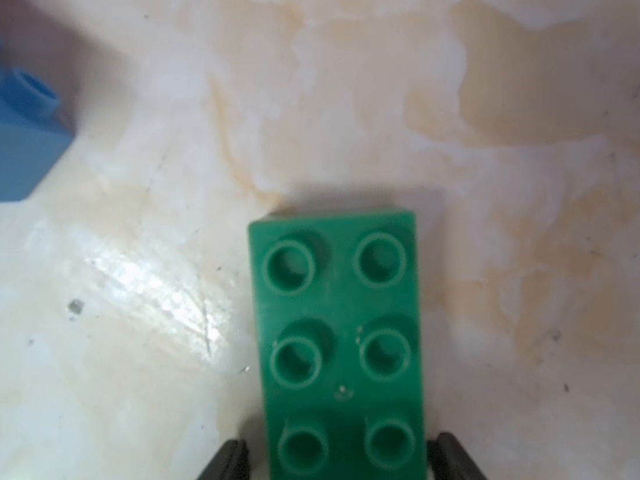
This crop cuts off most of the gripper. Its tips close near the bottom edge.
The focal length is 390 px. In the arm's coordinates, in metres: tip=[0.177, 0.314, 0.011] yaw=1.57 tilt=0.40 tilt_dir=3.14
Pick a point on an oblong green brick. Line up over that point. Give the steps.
Oblong green brick: at (342, 379)
Spot straight below the gripper: (342, 463)
Offset right in the picture ≈ 0.000 m
Offset up in the picture ≈ 0.026 m
Picture right, in the arm's axes = (cos(yaw), sin(yaw)) = (cos(1.57), sin(1.57)) = (0.001, 1.000)
Picture up, in the arm's axes = (-sin(yaw), cos(yaw)) = (-1.000, 0.001)
Move = offset right * picture right + offset up * picture up = 0.000 * (0.001, 1.000) + 0.026 * (-1.000, 0.001) = (-0.026, 0.000) m
Target = tip + move = (0.177, 0.314) + (-0.026, 0.000) = (0.151, 0.314) m
Distance to move = sqrt((-0.026)^2 + 0.000^2) = 0.026 m
Lined up to begin with (within 0.02 m)? 0.026 >= 0.02, so no
